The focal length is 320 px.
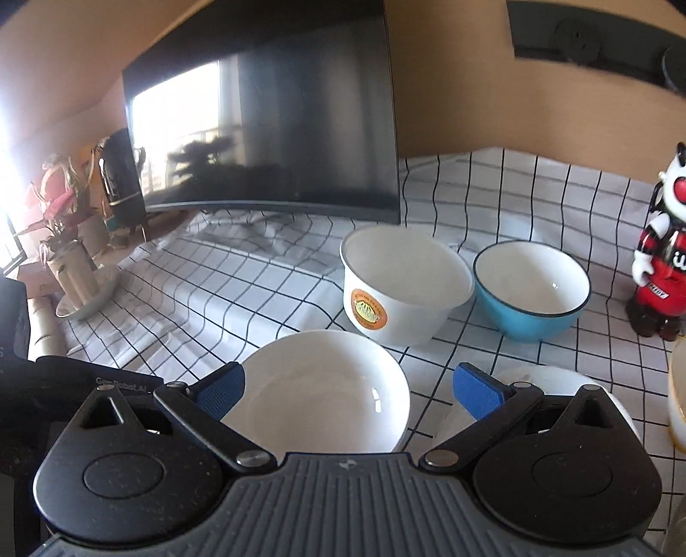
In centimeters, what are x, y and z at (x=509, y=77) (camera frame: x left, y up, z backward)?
(-21.4, 27.8, -31.3)

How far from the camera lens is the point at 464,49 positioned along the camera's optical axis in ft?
1.053

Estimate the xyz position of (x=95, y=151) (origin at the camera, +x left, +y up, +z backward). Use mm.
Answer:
(772, 423, -692)

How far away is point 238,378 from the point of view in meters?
0.119

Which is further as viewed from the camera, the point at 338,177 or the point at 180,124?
the point at 180,124

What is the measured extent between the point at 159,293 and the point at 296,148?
344 mm

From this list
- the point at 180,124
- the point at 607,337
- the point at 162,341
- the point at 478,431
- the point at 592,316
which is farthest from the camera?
the point at 180,124

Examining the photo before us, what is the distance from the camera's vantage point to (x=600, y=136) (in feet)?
0.926

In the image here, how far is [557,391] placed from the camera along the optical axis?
0.234 meters

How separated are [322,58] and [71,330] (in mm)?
670

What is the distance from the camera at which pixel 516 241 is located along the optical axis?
1.179 feet

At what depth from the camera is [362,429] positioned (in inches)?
10.42

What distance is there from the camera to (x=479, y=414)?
103mm

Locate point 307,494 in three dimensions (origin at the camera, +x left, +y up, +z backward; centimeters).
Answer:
(0.7, -3.5, -4.7)

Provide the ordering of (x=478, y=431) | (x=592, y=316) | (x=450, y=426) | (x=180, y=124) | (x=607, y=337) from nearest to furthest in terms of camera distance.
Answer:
(x=478, y=431)
(x=450, y=426)
(x=607, y=337)
(x=592, y=316)
(x=180, y=124)

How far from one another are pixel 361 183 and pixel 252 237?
0.893ft

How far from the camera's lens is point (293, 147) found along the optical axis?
429mm

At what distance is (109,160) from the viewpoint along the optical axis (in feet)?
2.207

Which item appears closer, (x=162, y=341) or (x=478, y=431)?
(x=478, y=431)

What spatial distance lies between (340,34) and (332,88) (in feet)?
0.252

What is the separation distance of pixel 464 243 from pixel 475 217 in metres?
0.040

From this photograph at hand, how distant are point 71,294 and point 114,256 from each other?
328 millimetres

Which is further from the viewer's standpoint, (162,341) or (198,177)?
(198,177)
